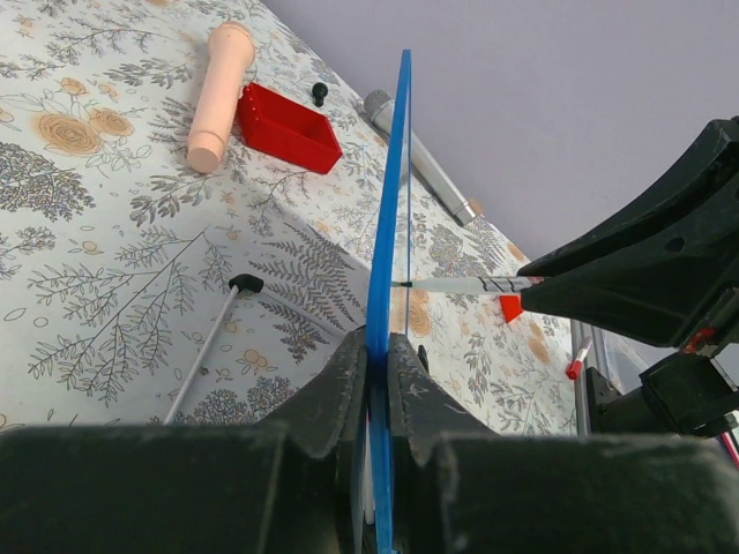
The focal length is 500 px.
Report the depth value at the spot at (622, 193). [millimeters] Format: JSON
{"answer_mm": 753}
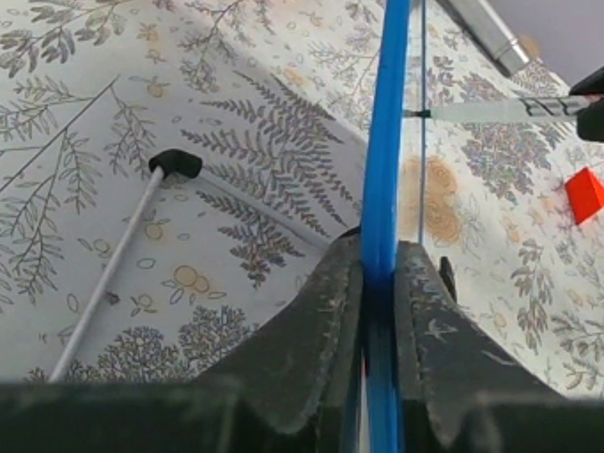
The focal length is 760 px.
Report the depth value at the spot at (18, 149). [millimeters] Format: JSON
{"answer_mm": 322}
